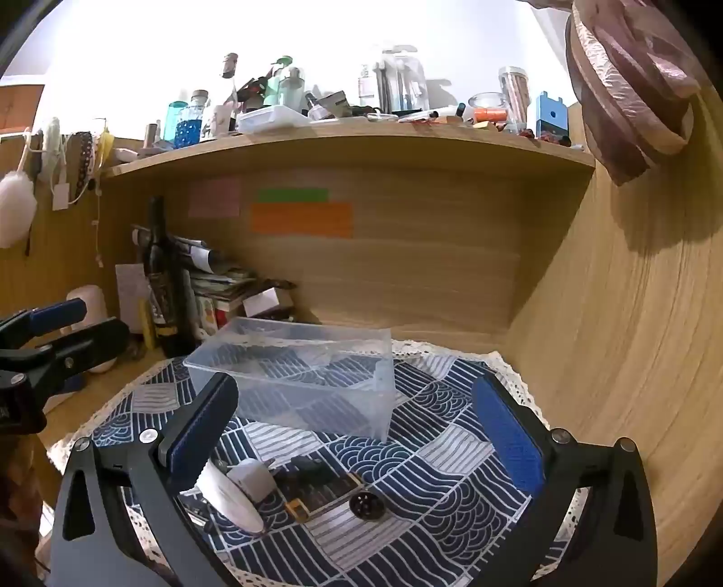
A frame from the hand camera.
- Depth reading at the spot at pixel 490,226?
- 441 mm, roughly.
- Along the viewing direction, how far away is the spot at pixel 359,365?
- Depth: 454 mm.
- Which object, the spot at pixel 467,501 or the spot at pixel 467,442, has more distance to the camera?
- It's the spot at pixel 467,442.
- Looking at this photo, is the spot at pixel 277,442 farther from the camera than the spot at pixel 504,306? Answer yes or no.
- no
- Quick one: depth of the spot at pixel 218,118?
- I'd say 294 mm.
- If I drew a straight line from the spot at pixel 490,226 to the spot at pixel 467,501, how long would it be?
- 425 mm or so.
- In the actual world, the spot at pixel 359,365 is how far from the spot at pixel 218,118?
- Approximately 443 mm.
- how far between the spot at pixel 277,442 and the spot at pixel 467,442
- That's roughly 224 mm.
